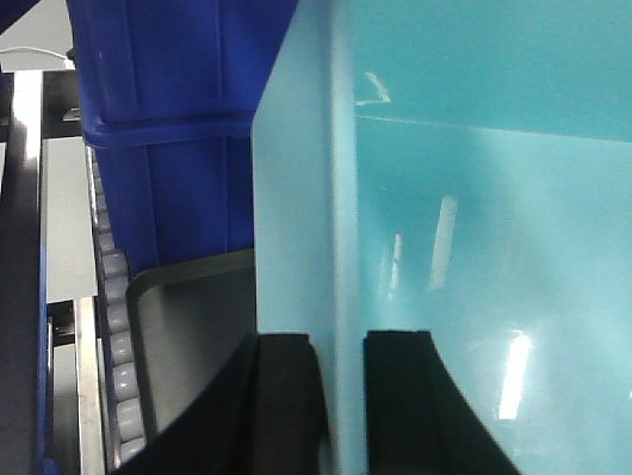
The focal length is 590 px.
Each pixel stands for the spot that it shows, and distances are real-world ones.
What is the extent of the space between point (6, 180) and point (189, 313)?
0.800 ft

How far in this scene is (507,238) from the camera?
24.1 cm

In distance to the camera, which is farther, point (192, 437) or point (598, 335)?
point (598, 335)

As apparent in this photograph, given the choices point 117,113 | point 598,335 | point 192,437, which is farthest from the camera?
point 117,113

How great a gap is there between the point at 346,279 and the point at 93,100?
1.305 ft

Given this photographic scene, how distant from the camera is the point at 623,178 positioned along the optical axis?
0.862ft

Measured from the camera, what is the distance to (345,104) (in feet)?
0.485

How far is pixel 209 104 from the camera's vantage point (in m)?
0.492

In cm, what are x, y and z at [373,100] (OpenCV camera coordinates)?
(2.5, -5.9, 25.1)

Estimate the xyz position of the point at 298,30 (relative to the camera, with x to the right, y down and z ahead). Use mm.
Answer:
(-6, -70, 194)

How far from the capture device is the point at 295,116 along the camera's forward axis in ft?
0.628

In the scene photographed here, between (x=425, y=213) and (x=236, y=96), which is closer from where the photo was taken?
(x=425, y=213)

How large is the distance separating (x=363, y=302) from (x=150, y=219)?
14.43 inches

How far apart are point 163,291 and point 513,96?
1.411 feet

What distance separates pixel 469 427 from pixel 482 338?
156 millimetres

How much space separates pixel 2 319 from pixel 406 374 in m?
0.485

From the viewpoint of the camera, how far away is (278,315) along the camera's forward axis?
199 millimetres

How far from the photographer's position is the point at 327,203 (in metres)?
0.147

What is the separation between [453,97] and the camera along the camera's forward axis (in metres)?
0.248

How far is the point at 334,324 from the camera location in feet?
0.402

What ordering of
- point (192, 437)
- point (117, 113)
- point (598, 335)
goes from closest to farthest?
point (192, 437) → point (598, 335) → point (117, 113)

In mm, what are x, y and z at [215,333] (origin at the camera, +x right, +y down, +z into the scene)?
(-94, 89, 558)
